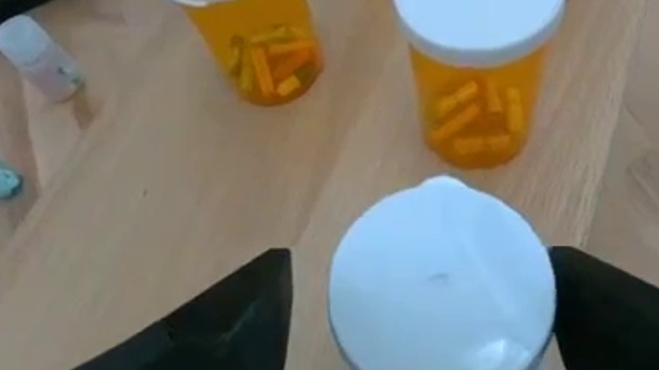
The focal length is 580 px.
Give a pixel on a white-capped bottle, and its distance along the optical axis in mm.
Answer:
[440, 315], 93 mm

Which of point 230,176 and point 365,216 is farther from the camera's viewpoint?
point 230,176

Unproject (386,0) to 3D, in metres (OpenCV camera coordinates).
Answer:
(0.024, -0.078, 0.242)

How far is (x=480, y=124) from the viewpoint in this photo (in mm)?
176

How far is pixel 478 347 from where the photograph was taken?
8.9 centimetres

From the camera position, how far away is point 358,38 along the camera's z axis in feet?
0.77

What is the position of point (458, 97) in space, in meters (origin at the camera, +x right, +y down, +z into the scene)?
(0.037, -0.025, 0.162)

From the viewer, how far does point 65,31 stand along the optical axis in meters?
0.50

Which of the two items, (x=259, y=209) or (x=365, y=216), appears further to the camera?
(x=259, y=209)

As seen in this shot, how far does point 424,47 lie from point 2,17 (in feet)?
1.62

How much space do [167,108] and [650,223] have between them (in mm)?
266

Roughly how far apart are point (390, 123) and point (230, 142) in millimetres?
62

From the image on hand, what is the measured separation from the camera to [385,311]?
0.313 feet

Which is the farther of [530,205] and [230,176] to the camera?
[230,176]

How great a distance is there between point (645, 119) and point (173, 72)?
0.28m

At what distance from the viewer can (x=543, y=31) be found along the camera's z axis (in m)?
0.14

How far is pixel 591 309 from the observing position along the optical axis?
0.281 feet

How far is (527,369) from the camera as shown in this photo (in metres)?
0.09
